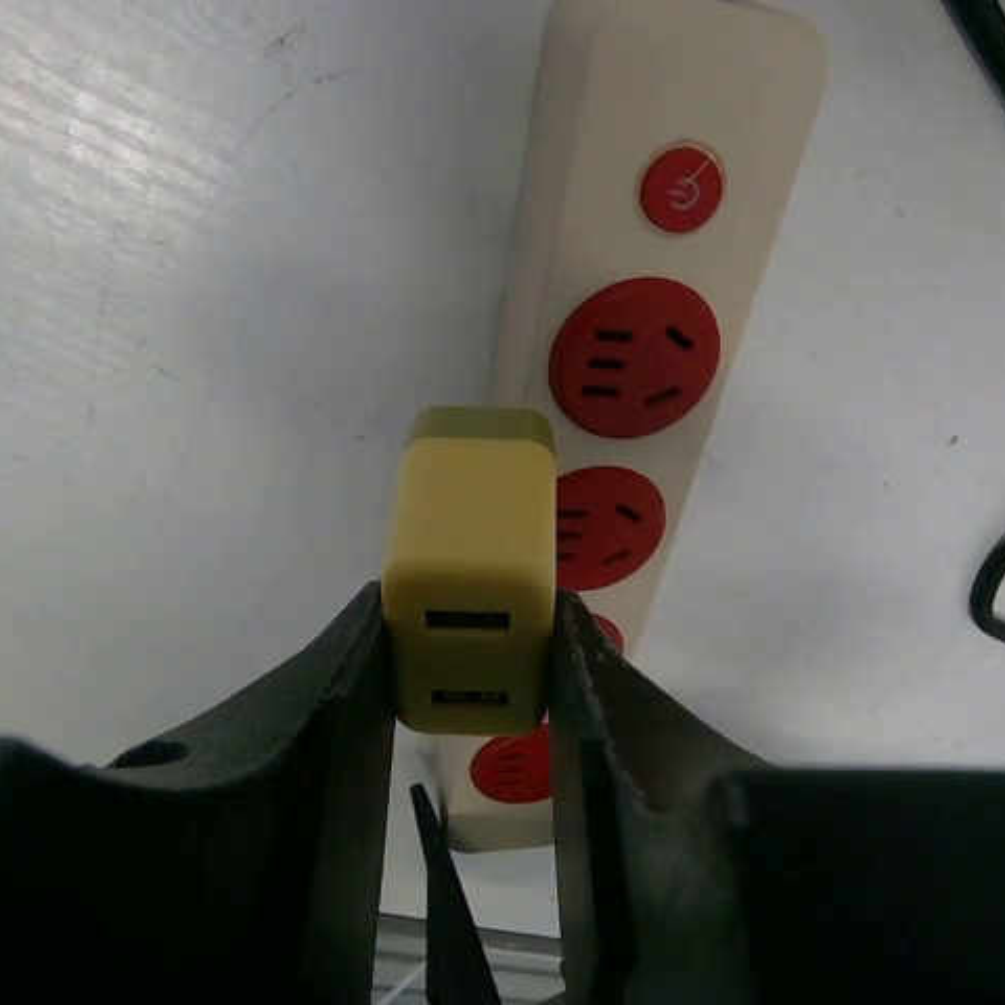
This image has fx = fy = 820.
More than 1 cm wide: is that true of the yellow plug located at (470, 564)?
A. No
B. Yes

B

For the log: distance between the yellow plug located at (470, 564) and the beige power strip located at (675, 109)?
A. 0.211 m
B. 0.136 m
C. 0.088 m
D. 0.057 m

C

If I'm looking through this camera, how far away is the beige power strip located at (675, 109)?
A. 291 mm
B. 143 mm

B

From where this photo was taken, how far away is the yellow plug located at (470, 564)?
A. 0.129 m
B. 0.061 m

A

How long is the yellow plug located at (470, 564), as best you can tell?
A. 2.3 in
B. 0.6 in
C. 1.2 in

A

